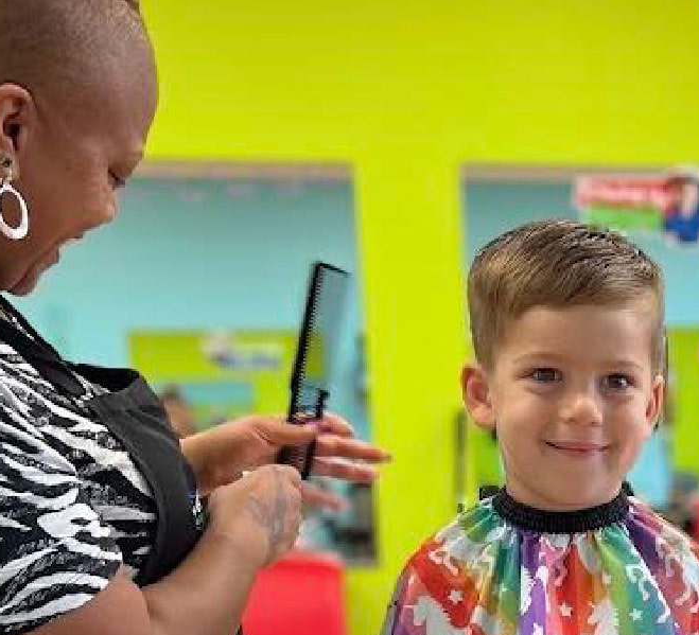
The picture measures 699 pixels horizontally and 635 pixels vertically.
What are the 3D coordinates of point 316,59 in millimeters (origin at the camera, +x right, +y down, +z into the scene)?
(-102, -797, 3557)

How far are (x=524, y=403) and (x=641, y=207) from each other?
2.78 m

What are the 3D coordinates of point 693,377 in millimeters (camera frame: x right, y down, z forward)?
(1114, 196, 3712)

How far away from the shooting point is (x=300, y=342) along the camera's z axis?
1.21 m

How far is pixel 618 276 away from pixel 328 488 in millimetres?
2203

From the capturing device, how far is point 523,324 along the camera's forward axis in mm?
1143

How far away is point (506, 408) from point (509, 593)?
189 mm

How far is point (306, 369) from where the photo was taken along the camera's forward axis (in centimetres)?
128

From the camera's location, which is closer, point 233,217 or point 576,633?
point 576,633

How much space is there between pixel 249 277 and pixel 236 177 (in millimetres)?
312

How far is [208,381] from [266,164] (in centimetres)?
68

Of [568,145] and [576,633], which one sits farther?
[568,145]

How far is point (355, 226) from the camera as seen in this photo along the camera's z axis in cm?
353

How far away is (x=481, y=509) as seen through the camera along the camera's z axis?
4.11 feet

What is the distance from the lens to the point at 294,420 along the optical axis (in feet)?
4.19

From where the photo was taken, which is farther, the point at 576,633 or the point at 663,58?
the point at 663,58

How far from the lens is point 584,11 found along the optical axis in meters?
3.71

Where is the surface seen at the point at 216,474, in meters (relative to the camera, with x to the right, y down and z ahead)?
(-0.15, 0.18, 1.29)

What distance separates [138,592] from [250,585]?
12cm

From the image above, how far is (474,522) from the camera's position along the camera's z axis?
124cm

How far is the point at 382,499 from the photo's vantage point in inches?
138
